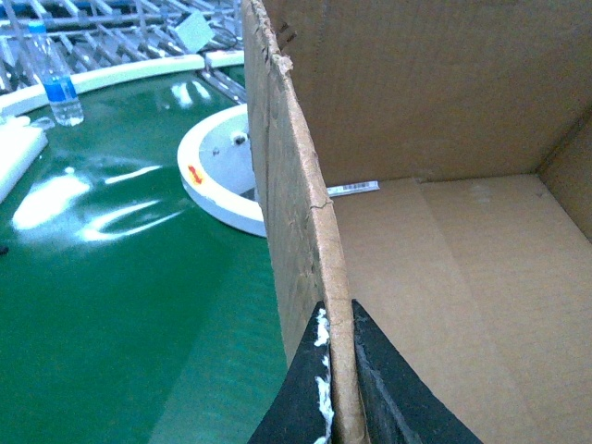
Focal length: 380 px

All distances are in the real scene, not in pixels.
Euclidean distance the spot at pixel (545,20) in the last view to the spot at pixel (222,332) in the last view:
43.7 centimetres
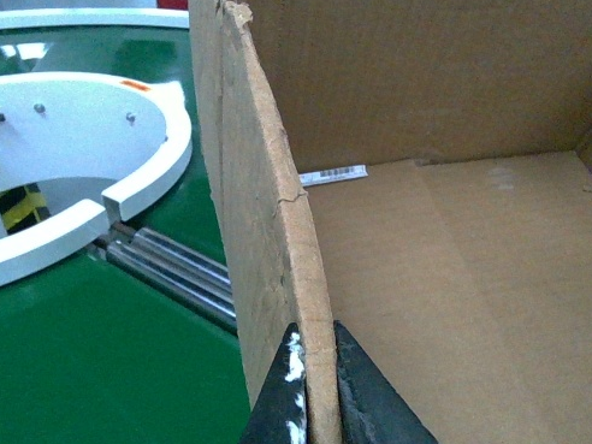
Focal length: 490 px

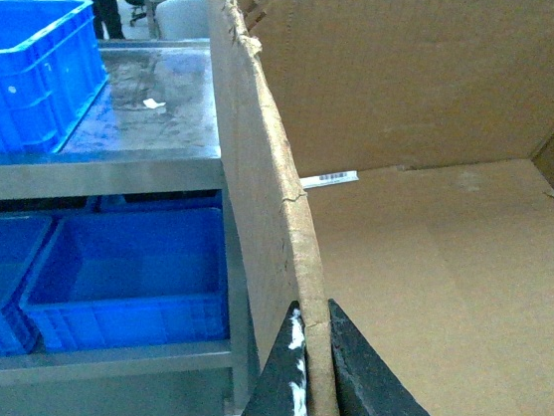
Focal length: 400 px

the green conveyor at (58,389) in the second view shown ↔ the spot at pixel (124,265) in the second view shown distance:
15.9 centimetres
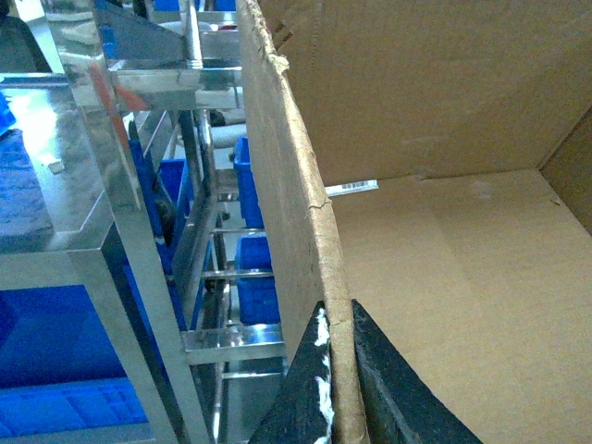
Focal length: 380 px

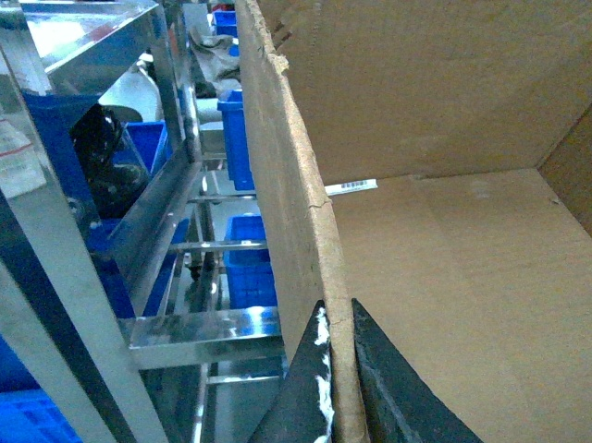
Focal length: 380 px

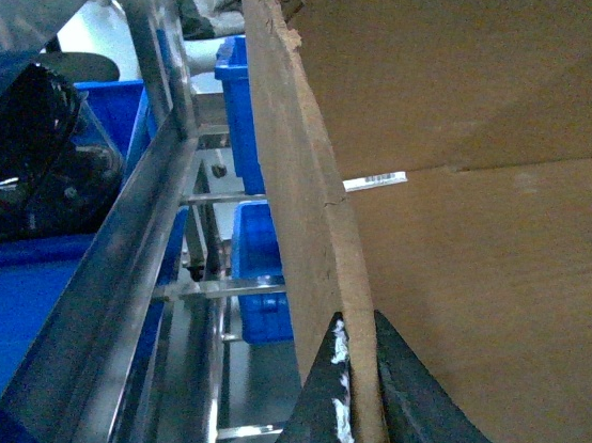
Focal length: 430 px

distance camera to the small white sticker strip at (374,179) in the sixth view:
35.7 centimetres
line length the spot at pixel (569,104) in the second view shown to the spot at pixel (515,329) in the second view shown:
17.4 centimetres
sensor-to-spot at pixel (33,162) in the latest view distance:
59.1 centimetres
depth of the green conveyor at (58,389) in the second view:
41.1 centimetres
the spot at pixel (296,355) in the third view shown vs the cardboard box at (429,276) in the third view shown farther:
the cardboard box at (429,276) in the third view shown
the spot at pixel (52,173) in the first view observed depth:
74.0 centimetres
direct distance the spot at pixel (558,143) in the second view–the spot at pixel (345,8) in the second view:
23.9 centimetres
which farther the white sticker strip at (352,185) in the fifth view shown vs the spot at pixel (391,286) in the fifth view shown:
the white sticker strip at (352,185) in the fifth view shown
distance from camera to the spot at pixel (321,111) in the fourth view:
27.7 centimetres
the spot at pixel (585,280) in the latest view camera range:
30.6 centimetres
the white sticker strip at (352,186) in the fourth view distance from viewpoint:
35.6 centimetres
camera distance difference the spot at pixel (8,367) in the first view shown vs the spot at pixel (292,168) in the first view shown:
32.1 centimetres
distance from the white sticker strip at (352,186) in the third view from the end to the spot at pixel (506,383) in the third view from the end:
20.2 centimetres
